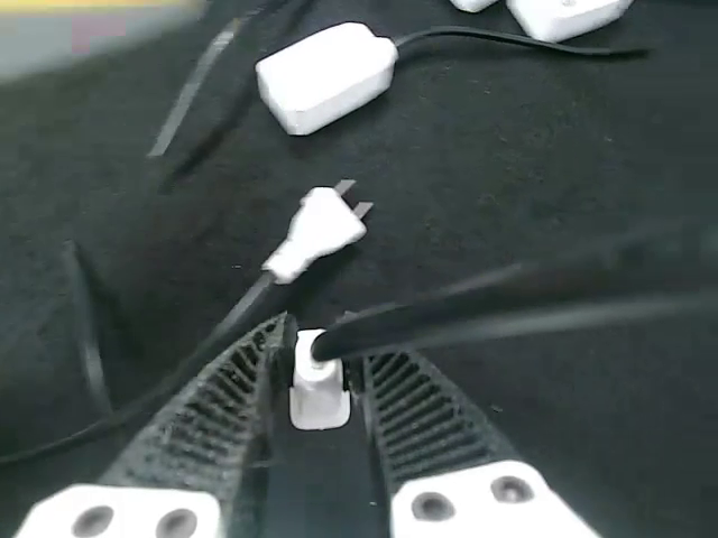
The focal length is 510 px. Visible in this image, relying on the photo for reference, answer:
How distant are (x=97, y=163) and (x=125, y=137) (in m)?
0.015

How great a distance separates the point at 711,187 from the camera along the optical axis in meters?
0.223

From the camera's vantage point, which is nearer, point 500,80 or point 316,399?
point 316,399

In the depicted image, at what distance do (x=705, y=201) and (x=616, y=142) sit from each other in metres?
0.045

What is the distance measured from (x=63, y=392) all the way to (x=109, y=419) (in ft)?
0.063

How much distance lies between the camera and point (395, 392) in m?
0.102

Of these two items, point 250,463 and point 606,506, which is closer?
point 250,463

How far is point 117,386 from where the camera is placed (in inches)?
7.10

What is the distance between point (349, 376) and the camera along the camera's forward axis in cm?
11.9

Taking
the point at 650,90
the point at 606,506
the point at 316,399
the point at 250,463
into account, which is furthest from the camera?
the point at 650,90

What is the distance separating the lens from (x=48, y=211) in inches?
7.85

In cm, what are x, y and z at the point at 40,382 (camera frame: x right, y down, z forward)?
(-10.9, 4.2, 17.9)

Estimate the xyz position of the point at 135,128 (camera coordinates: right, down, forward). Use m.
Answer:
(-0.090, -0.056, 0.213)

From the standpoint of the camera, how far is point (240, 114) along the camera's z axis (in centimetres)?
21.8

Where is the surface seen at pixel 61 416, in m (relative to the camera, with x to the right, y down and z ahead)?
(-0.100, 0.053, 0.176)

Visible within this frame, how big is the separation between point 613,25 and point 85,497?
283 millimetres

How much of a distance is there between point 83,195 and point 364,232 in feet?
0.367

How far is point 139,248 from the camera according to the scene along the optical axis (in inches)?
7.75

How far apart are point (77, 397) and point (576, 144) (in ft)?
0.731

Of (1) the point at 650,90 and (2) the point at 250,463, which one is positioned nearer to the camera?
(2) the point at 250,463

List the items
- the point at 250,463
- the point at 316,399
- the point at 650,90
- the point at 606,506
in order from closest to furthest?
the point at 250,463 → the point at 316,399 → the point at 606,506 → the point at 650,90

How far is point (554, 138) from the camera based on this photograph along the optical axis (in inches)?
8.87

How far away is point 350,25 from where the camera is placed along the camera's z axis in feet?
0.704
